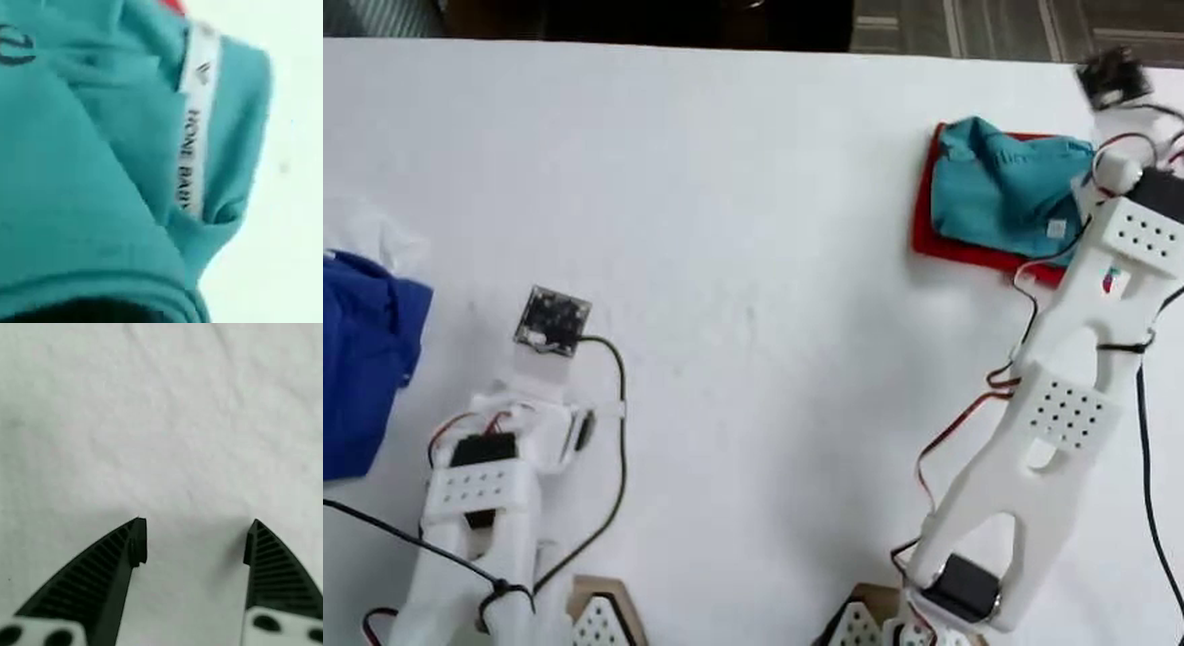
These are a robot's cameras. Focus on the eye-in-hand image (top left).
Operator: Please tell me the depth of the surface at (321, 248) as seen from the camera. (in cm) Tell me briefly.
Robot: The range from the camera to the surface at (321, 248) is 23.3 cm.
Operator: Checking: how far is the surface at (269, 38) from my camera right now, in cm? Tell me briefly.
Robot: The distance between the lens and the surface at (269, 38) is 23.4 cm.
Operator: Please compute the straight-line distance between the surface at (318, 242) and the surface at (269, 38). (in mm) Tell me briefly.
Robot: The Euclidean distance from the surface at (318, 242) to the surface at (269, 38) measures 82 mm.
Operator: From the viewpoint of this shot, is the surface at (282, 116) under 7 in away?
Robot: No
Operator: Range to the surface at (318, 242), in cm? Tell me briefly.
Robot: Looking through the camera, the surface at (318, 242) is about 23.3 cm away.
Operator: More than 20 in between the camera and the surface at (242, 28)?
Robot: No
